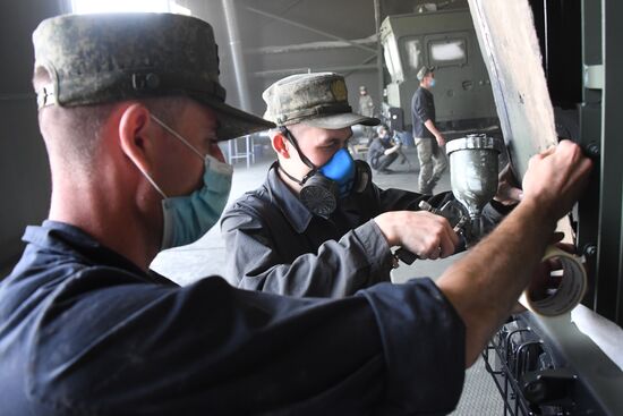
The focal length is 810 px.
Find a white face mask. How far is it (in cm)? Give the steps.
Pixel: (196, 203)
Endpoints: (181, 245), (207, 154)
Size in pixels = √((207 − 181)² + (245 − 154)²) = 95 px
Real size ≈ 12.4 cm
Depth = focal length × real size ÷ size in pixels = 810 × 12.4 ÷ 95 = 105.7 cm
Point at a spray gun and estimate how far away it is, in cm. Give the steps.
Pixel: (467, 187)
Endpoints: (410, 263), (487, 136)
Size in pixels = √((487 − 410)² + (263 − 136)²) = 149 px
Real size ≈ 21.7 cm
Depth = focal length × real size ÷ size in pixels = 810 × 21.7 ÷ 149 = 118.0 cm
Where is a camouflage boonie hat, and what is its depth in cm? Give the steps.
Pixel: (135, 62)
Endpoints: (33, 42), (271, 124)
Size in pixels = √((271 − 33)² + (124 − 42)²) = 252 px
Real size ≈ 29.9 cm
Depth = focal length × real size ÷ size in pixels = 810 × 29.9 ÷ 252 = 96.1 cm
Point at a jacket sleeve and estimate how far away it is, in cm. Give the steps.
Pixel: (305, 269)
Endpoints: (225, 248), (389, 269)
Size in pixels = √((389 − 225)² + (269 − 248)²) = 165 px
Real size ≈ 25.6 cm
Depth = focal length × real size ÷ size in pixels = 810 × 25.6 ÷ 165 = 125.7 cm
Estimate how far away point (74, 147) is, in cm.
97.0
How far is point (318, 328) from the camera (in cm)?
86.8
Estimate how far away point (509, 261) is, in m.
0.939
